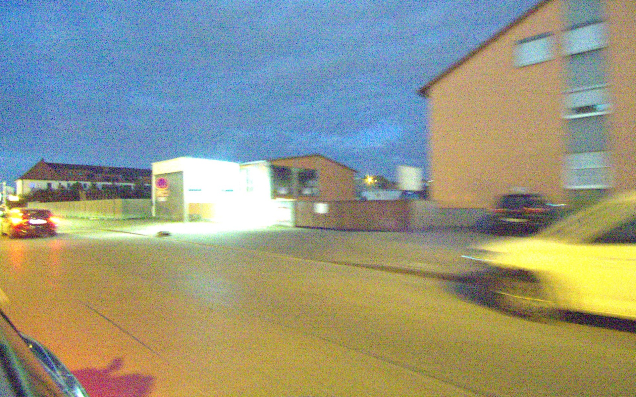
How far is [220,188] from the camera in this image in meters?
22.2

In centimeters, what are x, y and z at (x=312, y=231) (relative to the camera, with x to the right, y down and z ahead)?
(-5, 173, 1713)

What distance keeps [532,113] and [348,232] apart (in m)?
10.3

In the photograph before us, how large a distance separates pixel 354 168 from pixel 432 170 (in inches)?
441

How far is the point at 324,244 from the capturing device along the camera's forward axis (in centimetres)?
1167

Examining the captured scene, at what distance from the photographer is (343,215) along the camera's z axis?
17891 mm

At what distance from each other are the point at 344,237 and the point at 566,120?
11.2 m

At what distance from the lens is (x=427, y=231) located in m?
15.3

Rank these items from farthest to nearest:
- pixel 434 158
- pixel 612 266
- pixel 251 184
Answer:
pixel 251 184 > pixel 434 158 > pixel 612 266

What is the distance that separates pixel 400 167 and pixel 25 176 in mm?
91804

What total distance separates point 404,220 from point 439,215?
368 cm

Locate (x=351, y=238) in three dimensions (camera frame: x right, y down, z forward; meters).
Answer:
(1.52, 1.56, 13.06)

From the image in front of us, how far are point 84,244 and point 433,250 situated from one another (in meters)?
12.6

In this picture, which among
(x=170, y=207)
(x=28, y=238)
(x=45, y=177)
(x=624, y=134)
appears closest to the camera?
(x=624, y=134)

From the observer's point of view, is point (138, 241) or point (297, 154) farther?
point (297, 154)

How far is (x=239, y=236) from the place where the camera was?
50.1 feet

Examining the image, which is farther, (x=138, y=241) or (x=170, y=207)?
(x=170, y=207)

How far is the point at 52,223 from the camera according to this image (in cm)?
1497

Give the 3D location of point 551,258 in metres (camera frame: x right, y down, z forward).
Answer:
(3.07, 0.76, 4.25)

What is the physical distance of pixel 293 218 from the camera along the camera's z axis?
67.6 ft

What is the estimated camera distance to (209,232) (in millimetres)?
17431

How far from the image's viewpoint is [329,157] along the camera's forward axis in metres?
26.8

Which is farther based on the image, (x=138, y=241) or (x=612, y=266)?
(x=138, y=241)
